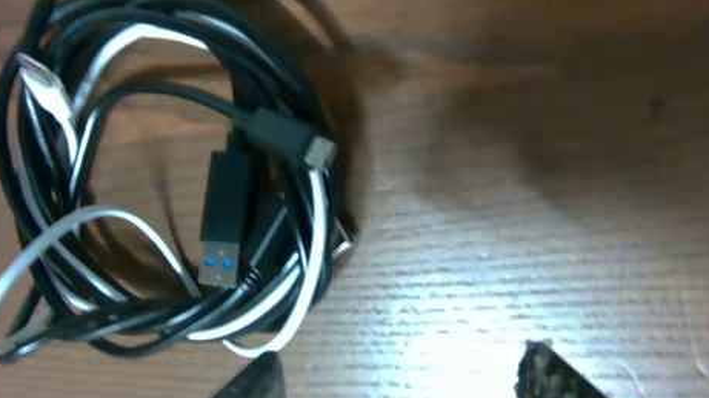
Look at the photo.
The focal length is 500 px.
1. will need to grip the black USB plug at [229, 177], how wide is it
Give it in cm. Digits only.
1.3
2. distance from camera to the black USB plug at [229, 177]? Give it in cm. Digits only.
14.3
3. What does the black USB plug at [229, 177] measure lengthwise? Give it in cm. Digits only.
4.4
